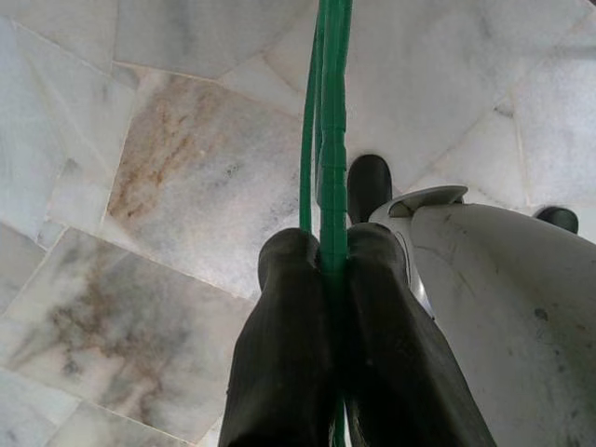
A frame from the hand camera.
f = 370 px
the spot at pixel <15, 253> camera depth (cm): 67.6
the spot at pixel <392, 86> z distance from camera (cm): 56.3
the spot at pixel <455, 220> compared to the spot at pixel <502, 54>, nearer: spot at pixel <455, 220>
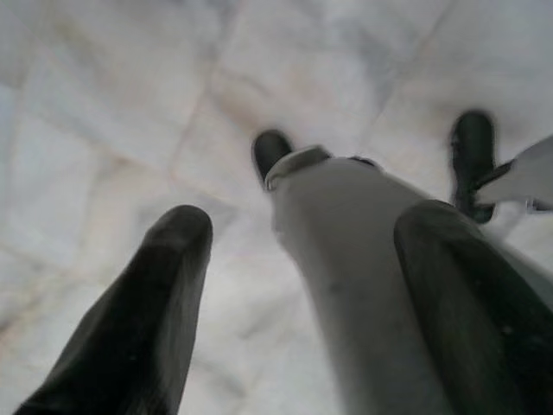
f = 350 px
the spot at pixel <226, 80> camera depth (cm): 52.9
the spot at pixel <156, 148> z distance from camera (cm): 55.3
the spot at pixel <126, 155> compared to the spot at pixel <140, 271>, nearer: spot at pixel <140, 271>
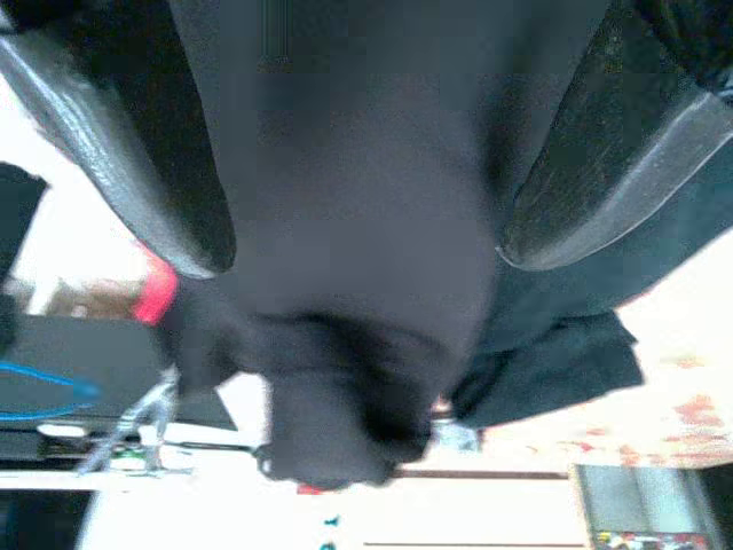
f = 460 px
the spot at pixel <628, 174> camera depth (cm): 6.2
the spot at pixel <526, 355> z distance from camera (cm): 28.5
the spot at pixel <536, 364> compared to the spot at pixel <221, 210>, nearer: spot at pixel <221, 210>
